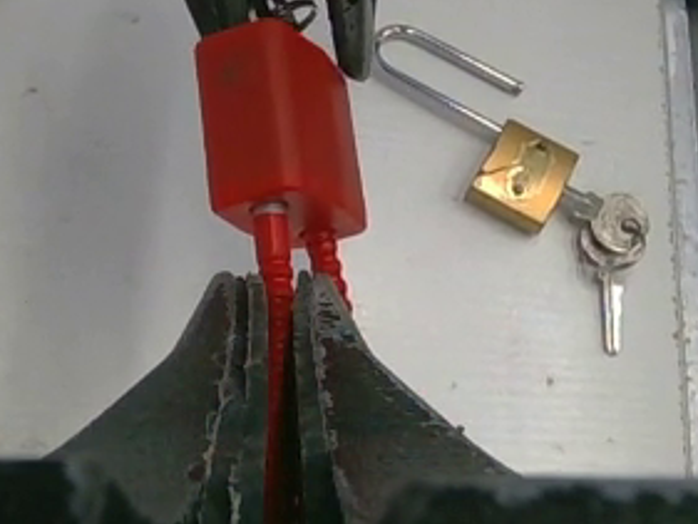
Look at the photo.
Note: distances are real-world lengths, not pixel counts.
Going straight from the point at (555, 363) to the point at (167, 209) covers 128 mm.
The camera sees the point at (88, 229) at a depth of 299 mm.
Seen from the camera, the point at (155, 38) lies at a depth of 324 mm.
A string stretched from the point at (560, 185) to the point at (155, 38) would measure 142 mm.
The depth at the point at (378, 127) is 322 mm.
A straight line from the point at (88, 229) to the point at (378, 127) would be 100 mm long.
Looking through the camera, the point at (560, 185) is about 310 mm away.
